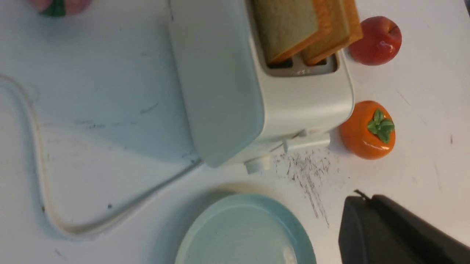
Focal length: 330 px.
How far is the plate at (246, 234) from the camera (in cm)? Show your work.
Actual size ≈ 14.8 cm
Edge pixels: (188, 228), (304, 228)
Size in pixels = 304 − 188 = 116 px
Distance = focal length × actual size ÷ size in pixels = 330 × 14.8 ÷ 116 = 42.1 cm
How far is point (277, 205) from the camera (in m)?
0.422
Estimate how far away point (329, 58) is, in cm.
31.8
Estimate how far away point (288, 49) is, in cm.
27.5
